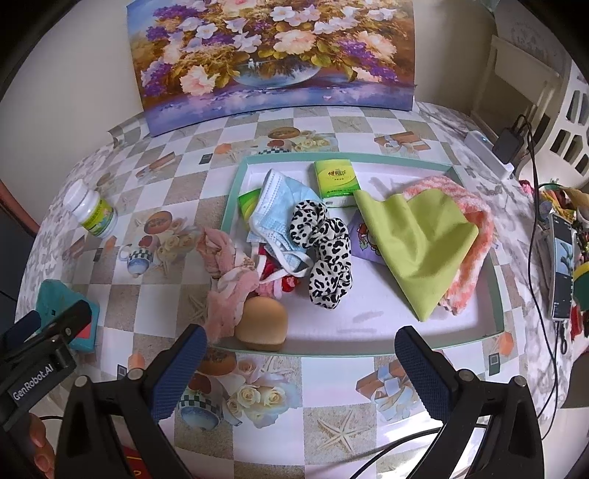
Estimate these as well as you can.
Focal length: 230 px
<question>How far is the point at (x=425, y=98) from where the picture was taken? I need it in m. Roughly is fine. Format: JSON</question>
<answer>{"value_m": 0.39}</answer>
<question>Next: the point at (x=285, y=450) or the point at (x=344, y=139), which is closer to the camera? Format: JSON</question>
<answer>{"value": "point at (x=285, y=450)"}</answer>
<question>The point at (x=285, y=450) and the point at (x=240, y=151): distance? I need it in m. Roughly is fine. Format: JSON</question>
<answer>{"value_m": 0.39}</answer>
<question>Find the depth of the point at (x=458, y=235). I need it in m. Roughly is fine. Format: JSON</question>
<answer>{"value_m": 0.18}</answer>
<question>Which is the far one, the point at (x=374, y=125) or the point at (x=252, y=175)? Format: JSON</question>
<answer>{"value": "point at (x=374, y=125)"}</answer>
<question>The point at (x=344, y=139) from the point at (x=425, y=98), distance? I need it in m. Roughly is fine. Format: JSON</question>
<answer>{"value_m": 0.33}</answer>
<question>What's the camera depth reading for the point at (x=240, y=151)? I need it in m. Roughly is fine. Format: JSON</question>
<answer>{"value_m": 0.32}</answer>
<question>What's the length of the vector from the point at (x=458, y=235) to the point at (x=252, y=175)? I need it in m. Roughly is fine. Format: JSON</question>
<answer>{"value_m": 0.26}</answer>
